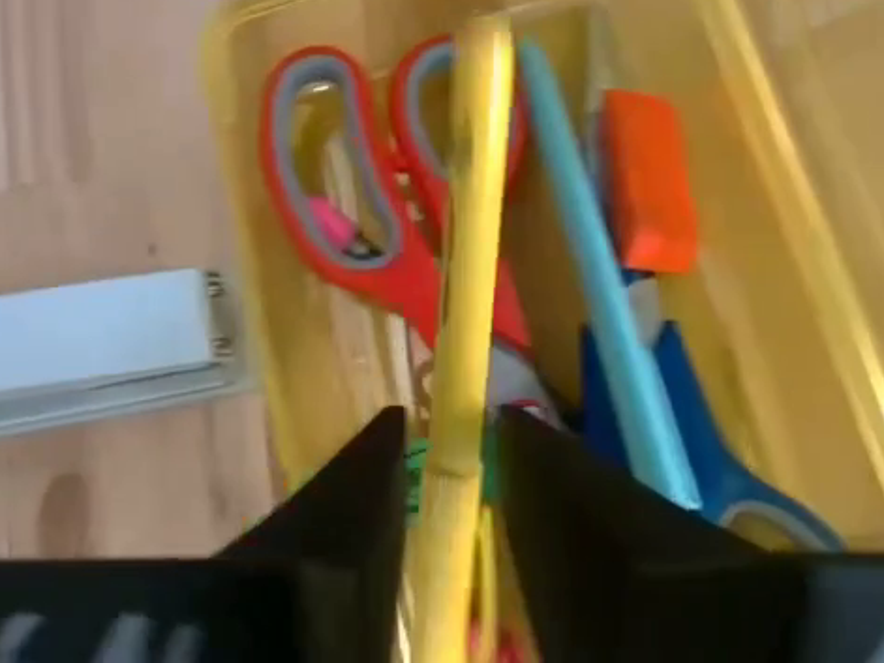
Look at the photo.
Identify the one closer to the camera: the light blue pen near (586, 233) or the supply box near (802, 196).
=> the light blue pen
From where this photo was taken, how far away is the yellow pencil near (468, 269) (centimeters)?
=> 10 cm
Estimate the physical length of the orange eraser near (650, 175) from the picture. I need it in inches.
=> 2 in
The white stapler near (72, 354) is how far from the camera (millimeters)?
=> 140 mm
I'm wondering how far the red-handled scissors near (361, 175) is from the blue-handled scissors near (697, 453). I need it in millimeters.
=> 106 mm
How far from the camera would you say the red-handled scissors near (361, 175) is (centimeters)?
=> 16 cm
